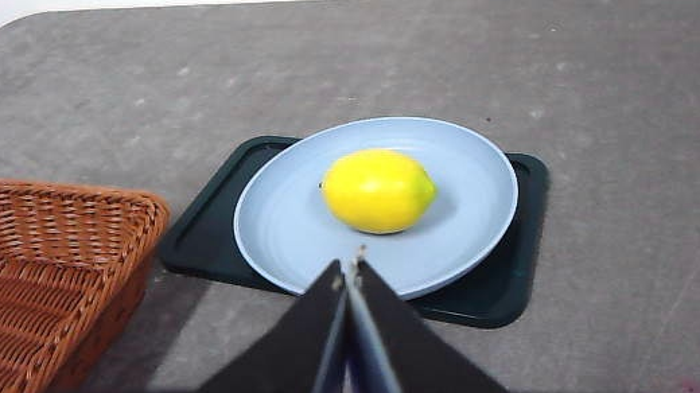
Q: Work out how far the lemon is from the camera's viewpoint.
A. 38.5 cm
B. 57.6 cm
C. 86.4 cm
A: A.
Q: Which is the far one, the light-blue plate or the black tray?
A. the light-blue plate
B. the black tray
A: A.
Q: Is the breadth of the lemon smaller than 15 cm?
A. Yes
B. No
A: A.
